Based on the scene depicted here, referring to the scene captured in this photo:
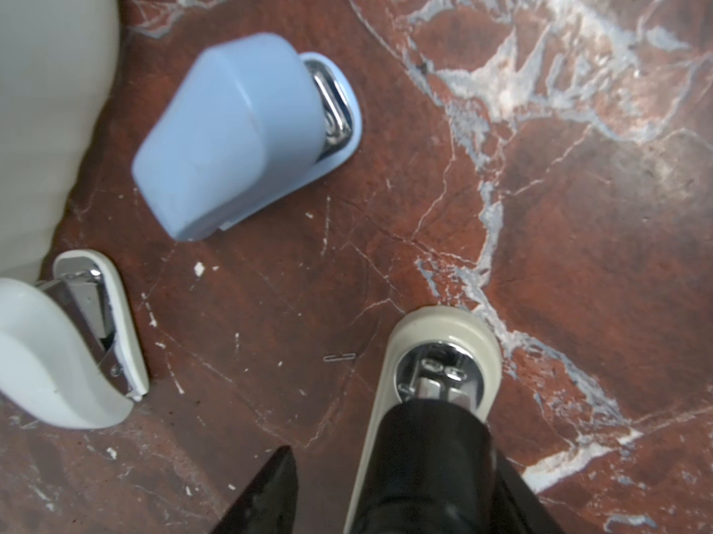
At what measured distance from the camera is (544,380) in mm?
104

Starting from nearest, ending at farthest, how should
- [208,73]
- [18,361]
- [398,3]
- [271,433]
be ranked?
[208,73] < [398,3] < [18,361] < [271,433]

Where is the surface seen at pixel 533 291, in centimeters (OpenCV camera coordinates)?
(5.3, 0.7, 9.8)

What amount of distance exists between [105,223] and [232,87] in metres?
0.10

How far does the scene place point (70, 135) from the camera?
113 mm

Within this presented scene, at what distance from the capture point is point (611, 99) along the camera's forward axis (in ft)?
0.26

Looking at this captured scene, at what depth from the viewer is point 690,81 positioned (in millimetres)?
74

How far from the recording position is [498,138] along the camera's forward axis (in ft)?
0.29

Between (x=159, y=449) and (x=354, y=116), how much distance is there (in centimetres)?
16.6

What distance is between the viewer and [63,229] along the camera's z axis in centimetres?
14.6

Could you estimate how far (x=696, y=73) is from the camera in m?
0.07

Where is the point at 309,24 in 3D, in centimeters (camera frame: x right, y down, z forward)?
(-1.2, -6.2, 9.6)

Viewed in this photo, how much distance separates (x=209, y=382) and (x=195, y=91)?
11.2cm

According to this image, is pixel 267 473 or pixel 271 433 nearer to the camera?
pixel 267 473

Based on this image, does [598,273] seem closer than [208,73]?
No

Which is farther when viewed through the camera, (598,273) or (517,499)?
(598,273)

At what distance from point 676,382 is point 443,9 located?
0.388 ft

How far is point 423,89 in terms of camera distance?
0.302 feet

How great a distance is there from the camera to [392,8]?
89 millimetres

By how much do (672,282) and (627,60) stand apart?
0.183 feet

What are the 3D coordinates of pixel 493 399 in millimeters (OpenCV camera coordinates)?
(43, 39, 102)

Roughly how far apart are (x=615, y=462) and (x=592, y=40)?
0.12m

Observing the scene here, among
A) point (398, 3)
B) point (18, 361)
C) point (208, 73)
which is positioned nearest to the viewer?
point (208, 73)
